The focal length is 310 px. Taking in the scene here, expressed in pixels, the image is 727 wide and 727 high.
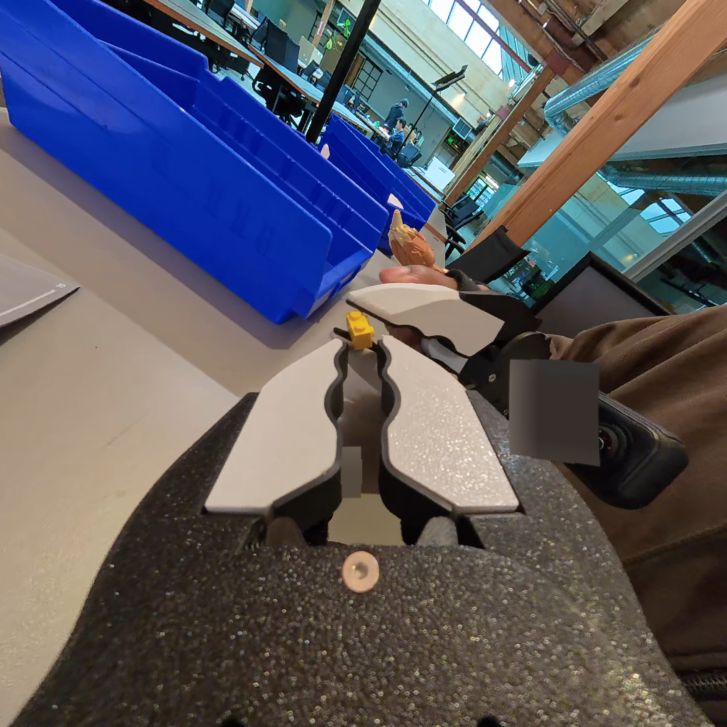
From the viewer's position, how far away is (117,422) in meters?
0.155

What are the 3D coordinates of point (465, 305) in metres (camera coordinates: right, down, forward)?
(0.053, -0.030, 0.157)

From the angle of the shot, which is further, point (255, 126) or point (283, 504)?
point (255, 126)

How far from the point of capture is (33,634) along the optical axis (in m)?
0.101

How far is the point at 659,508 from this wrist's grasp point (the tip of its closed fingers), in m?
0.243

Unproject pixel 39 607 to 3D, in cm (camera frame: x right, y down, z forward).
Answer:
(-11.2, 8.4, 10.5)

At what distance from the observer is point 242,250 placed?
9.57 inches

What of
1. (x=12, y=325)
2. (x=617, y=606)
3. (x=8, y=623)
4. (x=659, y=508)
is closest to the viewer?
(x=617, y=606)

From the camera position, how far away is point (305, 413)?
87 millimetres

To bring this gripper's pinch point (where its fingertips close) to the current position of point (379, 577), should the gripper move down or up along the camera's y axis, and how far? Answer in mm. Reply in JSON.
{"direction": "down", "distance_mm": 44}

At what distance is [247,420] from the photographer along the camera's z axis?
0.084m

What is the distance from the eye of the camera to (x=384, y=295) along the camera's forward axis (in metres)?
0.142

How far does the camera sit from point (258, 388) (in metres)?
0.220

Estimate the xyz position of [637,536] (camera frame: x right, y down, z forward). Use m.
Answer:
(0.189, 0.120, 0.211)

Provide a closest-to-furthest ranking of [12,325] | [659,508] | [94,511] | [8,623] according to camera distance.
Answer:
[8,623], [94,511], [12,325], [659,508]

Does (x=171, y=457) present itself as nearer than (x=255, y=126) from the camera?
Yes

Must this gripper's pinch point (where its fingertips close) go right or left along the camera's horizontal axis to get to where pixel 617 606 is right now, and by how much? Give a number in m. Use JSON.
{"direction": "right", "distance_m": 0.041}

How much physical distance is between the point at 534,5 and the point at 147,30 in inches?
250.49

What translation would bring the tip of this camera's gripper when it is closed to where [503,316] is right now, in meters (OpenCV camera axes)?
(0.080, -0.017, 0.029)

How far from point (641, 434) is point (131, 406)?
25.6 centimetres

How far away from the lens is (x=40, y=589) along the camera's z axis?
108 mm

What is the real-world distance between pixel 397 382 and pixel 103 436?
0.149m

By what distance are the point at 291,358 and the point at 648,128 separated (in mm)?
5274

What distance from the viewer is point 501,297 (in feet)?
0.539

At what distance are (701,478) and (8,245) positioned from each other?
18.27 inches

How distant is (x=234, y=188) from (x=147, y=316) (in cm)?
10.7

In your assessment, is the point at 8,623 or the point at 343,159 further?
the point at 343,159
